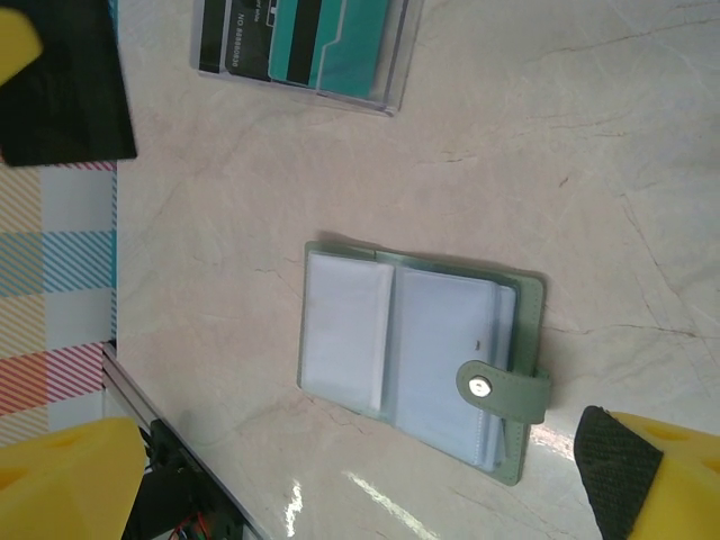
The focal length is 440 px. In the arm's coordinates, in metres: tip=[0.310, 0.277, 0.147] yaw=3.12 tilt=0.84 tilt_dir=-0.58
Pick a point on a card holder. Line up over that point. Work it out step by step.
Card holder: at (416, 360)
Going straight down, the gripper lands at: (577, 336)
Offset right in the image ≈ -0.080 m
Offset up in the image ≈ -0.023 m
Image right, in the arm's axes = (cos(yaw), sin(yaw)) = (cos(3.12), sin(3.12)) = (-1.000, 0.022)
Image up, in the arm's axes = (-sin(yaw), cos(yaw)) = (-0.022, -1.000)
Move = offset right × image right + offset up × image up = -0.080 × (-1.000, 0.022) + (-0.023) × (-0.022, -1.000) = (0.081, 0.021) m
Goal = tip + move = (0.310, 0.277) + (0.081, 0.021) = (0.391, 0.298) m
Distance to move = √(0.081² + 0.021²) = 0.084 m
Lined up already (within 0.02 m)? 0.084 ≥ 0.02, so no
